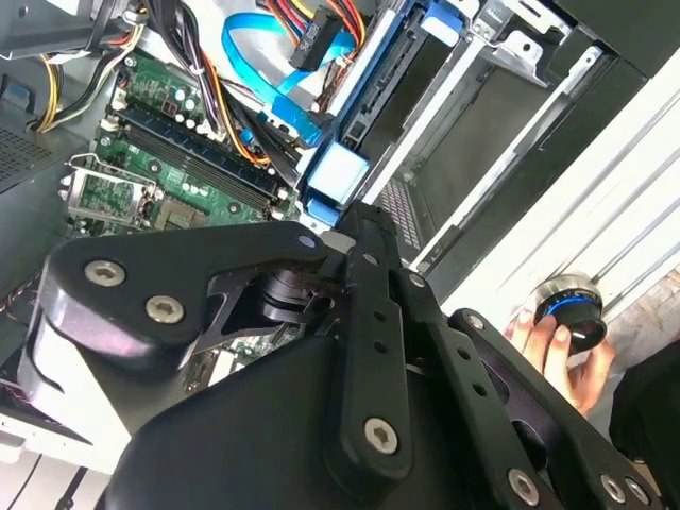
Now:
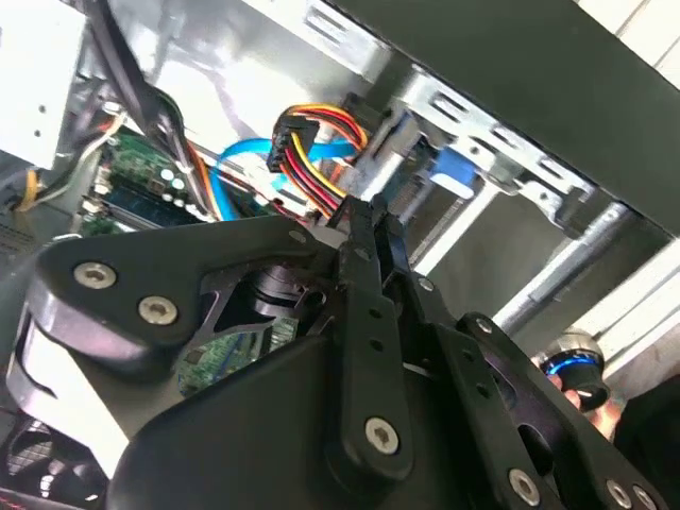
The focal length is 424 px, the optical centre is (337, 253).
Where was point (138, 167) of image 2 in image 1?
[153, 89]
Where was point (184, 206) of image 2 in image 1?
[195, 127]
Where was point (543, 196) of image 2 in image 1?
[526, 47]
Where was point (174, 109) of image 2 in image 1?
[189, 15]
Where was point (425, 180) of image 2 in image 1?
[416, 33]
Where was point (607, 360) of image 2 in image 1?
[605, 306]
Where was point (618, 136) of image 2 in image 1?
out of view
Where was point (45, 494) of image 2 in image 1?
hidden
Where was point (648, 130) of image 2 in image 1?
out of view
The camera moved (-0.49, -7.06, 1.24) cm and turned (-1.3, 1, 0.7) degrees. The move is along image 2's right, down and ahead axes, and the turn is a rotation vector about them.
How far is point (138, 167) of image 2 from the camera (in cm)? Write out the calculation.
In image 1: (153, 89)
Lens distortion: small
With the camera's turn undone = (153, 89) rotated by (1.3, -1, -0.7) degrees = (140, 79)
Parallax in y = 79 − 167 = -88 px
Pixels from centre = 79 − 253 = -174 px
Depth = (focal length × move down − pixels from centre × move ahead) ÷ parallax = (424 × (-7.06) − (-174) × 1.24) ÷ (-88) = (-2993.44 − (-215.76)) ÷ (-88) = -2777.68 ÷ (-88) = 31.6 cm
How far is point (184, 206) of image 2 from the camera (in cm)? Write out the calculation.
In image 1: (195, 127)
Lens distortion: small
With the camera's turn undone = (195, 127) rotated by (1.3, -1, -0.7) degrees = (184, 117)
Parallax in y = 117 − 206 = -89 px
Pixels from centre = 117 − 253 = -136 px
Depth = (focal length × move down − pixels from centre × move ahead) ÷ parallax = (424 × (-7.06) − (-136) × 1.24) ÷ (-89) = (-2993.44 − (-168.64)) ÷ (-89) = -2824.8 ÷ (-89) = 31.7 cm
